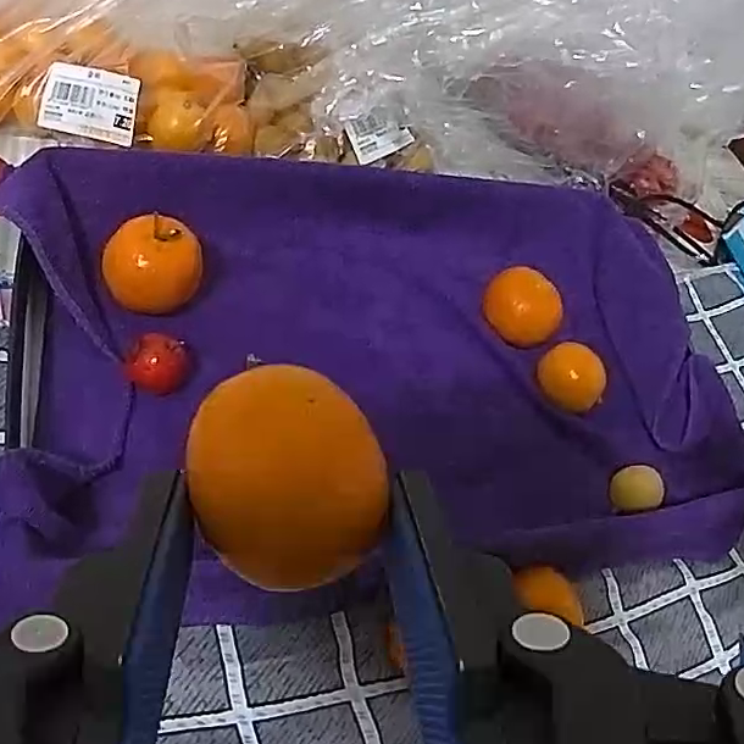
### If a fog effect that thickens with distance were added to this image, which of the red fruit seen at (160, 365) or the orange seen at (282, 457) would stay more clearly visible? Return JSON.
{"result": "the orange"}

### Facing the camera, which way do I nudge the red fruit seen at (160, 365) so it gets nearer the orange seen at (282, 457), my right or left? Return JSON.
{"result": "left"}

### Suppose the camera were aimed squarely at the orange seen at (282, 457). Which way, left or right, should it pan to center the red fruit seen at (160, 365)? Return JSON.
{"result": "left"}

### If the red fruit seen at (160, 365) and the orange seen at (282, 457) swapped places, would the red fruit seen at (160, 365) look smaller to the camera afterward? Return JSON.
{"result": "no"}

